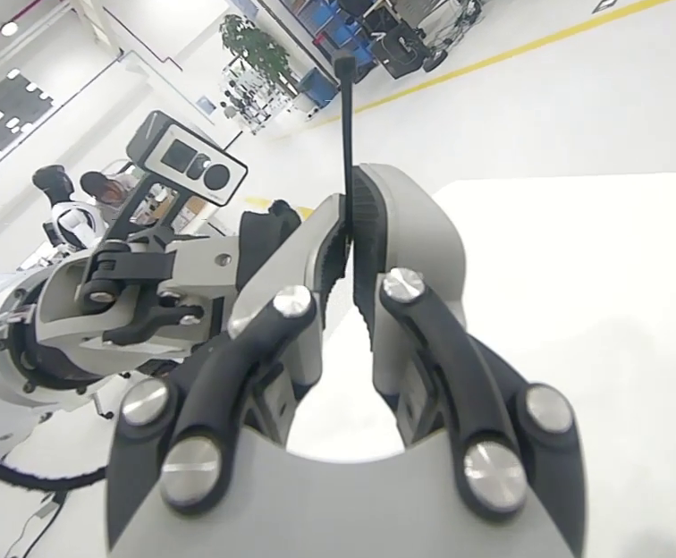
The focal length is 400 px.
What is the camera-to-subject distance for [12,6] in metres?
6.452

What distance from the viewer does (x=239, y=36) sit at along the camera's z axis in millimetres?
5220

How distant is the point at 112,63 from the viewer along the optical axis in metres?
6.724

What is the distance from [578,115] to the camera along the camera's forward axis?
155.7cm

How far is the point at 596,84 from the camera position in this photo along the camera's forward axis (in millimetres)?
1564

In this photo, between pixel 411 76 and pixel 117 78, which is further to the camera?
pixel 117 78

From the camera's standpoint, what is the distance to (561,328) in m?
0.365

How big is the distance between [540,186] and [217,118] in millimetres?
7833

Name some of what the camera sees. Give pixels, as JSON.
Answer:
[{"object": "zip tie", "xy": [347, 125]}]

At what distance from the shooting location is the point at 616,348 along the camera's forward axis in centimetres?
32.4

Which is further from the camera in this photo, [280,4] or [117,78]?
[117,78]

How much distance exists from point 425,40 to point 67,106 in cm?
645.3

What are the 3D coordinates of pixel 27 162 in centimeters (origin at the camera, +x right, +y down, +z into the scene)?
(-534.8, -206.2, 669.1)

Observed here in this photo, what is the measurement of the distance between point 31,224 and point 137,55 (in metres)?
3.502

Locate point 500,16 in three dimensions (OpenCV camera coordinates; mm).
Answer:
(1338, -2145, 2831)

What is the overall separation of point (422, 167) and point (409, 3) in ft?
8.551

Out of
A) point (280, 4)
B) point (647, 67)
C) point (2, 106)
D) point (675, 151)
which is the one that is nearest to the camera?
point (675, 151)

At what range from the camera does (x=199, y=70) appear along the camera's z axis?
6.938 m
